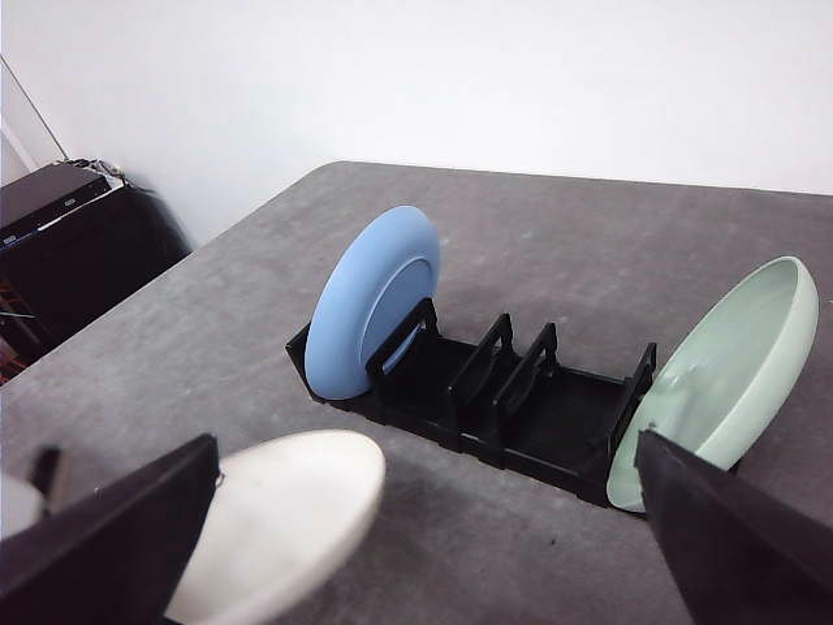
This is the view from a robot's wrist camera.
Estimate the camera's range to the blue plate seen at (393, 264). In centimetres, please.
Judging by eye, the blue plate seen at (393, 264) is 50.4 centimeters from the camera.

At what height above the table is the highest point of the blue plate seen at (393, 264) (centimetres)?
Measured up from the table, the highest point of the blue plate seen at (393, 264) is at 18.6 centimeters.

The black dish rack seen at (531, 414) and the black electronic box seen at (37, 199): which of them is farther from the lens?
In this photo, of the black dish rack seen at (531, 414) and the black electronic box seen at (37, 199), the more distant one is the black electronic box.

